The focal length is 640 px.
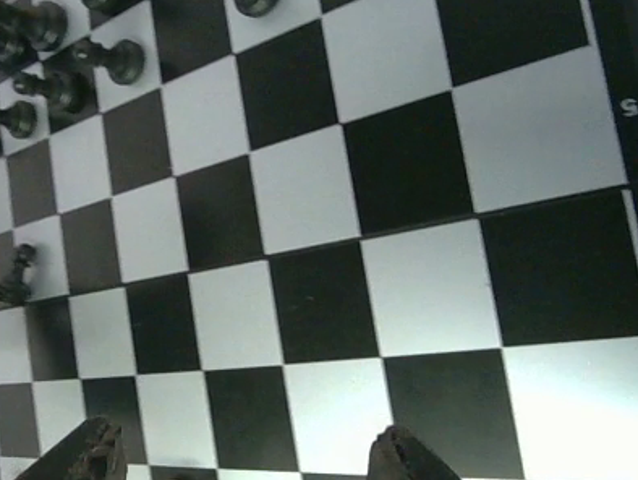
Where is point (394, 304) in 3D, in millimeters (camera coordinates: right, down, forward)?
(19, 17, 171)

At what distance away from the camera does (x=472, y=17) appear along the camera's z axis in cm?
16.0

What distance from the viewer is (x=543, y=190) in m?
0.153

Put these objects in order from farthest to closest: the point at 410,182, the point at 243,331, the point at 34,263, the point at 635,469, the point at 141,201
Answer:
the point at 34,263, the point at 141,201, the point at 243,331, the point at 410,182, the point at 635,469

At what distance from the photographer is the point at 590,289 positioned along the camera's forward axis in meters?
0.149

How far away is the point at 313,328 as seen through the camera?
0.602 feet

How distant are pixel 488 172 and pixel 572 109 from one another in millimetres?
23

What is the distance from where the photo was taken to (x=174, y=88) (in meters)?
0.208

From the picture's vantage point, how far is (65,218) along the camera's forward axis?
238mm

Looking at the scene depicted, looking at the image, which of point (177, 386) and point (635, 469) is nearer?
point (635, 469)

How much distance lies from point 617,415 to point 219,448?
115 mm

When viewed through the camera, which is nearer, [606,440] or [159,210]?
[606,440]

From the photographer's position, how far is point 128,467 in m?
0.222

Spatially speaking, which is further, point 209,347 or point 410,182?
point 209,347

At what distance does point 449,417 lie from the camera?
165 mm

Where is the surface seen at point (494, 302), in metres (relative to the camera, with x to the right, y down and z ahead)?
(0.042, 0.015, 0.159)

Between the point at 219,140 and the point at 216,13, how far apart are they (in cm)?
4.0

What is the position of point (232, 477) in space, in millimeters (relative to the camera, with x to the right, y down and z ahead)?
(-28, 75, 199)

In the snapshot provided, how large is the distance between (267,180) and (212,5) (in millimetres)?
61

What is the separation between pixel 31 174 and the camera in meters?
0.248

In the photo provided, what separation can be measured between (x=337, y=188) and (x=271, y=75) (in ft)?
0.135

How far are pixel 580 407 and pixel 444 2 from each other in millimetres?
102

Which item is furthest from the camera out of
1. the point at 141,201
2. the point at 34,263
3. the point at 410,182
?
the point at 34,263
